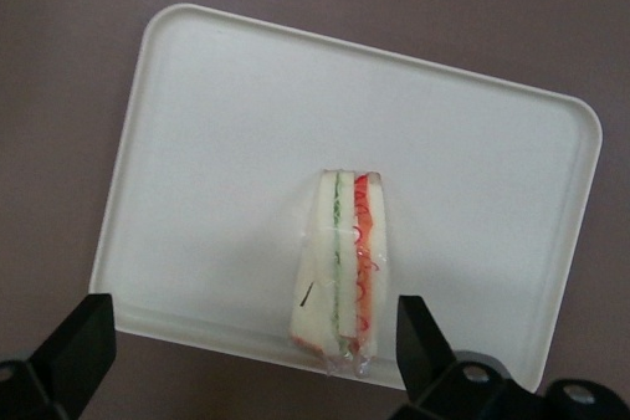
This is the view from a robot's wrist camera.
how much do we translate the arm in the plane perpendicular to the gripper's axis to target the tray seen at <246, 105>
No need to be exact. 3 centimetres left; 5 centimetres up
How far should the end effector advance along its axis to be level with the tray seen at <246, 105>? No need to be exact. ~23 centimetres
